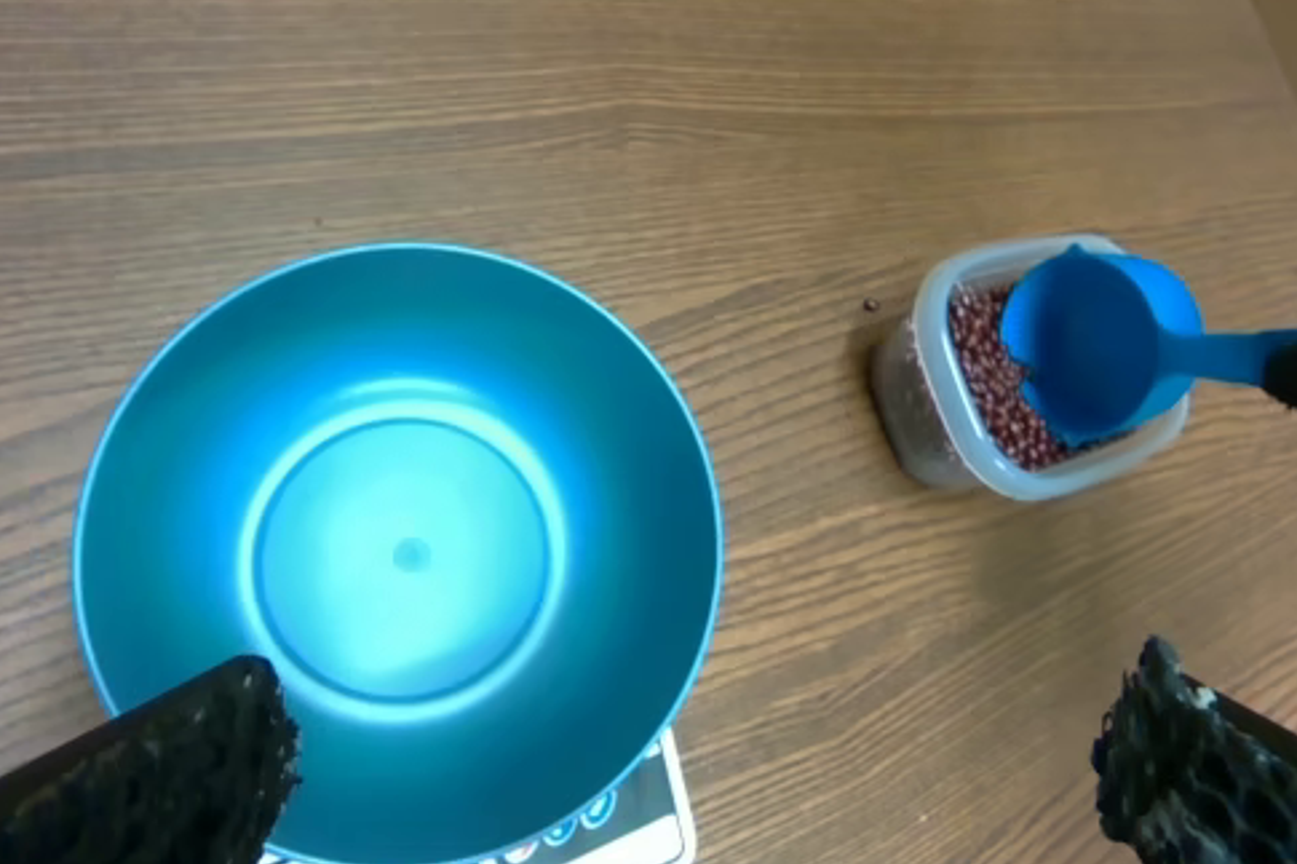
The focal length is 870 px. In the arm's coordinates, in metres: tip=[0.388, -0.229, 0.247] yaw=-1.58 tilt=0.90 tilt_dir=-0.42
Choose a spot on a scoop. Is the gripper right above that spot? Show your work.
Scoop: at (1103, 335)
Spot straight below the gripper: (407, 706)
Error right in the image: about 0.270 m
Error up in the image: about 0.159 m
Image right, in the arm's axes = (cos(yaw), sin(yaw)) = (cos(-1.58), sin(-1.58)) = (-0.009, -1.000)
Image up, in the arm's axes = (-sin(yaw), cos(yaw)) = (1.000, -0.009)
Move = error right * image right + error up * image up = 0.270 * (-0.009, -1.000) + 0.159 * (1.000, -0.009) = (0.157, -0.271) m
New position = tip + move = (0.388, -0.229) + (0.157, -0.271) = (0.545, -0.500) m
Distance to move = sqrt(0.157^2 + (-0.271)^2) = 0.313 m
Lined up (within 0.02 m)? 0.313 >= 0.02, so no
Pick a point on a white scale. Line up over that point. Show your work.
White scale: at (627, 841)
Spot straight below the gripper: (407, 706)
Error right in the image: about 0.085 m
Error up in the image: about -0.046 m
Image right, in the arm's axes = (cos(yaw), sin(yaw)) = (cos(-1.58), sin(-1.58)) = (-0.009, -1.000)
Image up, in the arm's axes = (-sin(yaw), cos(yaw)) = (1.000, -0.009)
Move = error right * image right + error up * image up = 0.085 * (-0.009, -1.000) + (-0.046) * (1.000, -0.009) = (-0.047, -0.085) m
New position = tip + move = (0.388, -0.229) + (-0.047, -0.085) = (0.341, -0.314) m
Distance to move = sqrt((-0.047)^2 + (-0.085)^2) = 0.097 m
Lined up before the move (within 0.02 m)? 0.097 >= 0.02, so no
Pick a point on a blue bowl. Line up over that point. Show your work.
Blue bowl: at (402, 506)
Spot straight below the gripper: (407, 706)
Error right in the image: about -0.010 m
Error up in the image: about 0.064 m
Image right, in the arm's axes = (cos(yaw), sin(yaw)) = (cos(-1.58), sin(-1.58)) = (-0.009, -1.000)
Image up, in the arm's axes = (-sin(yaw), cos(yaw)) = (1.000, -0.009)
Move = error right * image right + error up * image up = -0.010 * (-0.009, -1.000) + 0.064 * (1.000, -0.009) = (0.064, 0.009) m
New position = tip + move = (0.388, -0.229) + (0.064, 0.009) = (0.452, -0.220) m
Distance to move = sqrt(0.064^2 + 0.009^2) = 0.065 m
Lined up before the move (within 0.02 m)? 0.065 >= 0.02, so no
